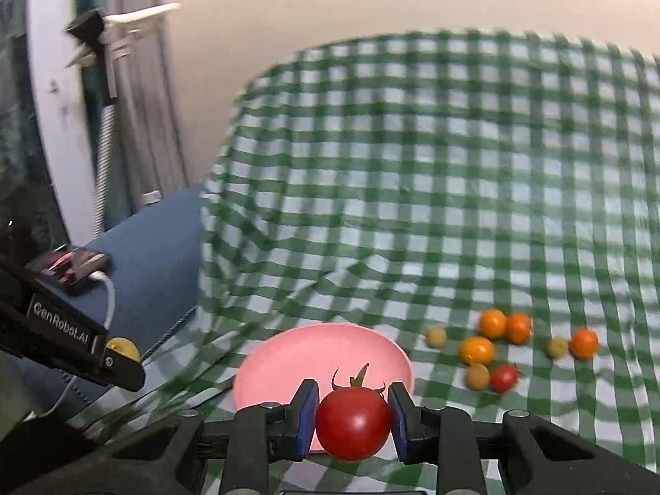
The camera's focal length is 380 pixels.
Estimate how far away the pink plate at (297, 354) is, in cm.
43.9
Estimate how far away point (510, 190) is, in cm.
61.2
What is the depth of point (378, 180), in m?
0.671
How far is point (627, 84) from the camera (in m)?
0.489
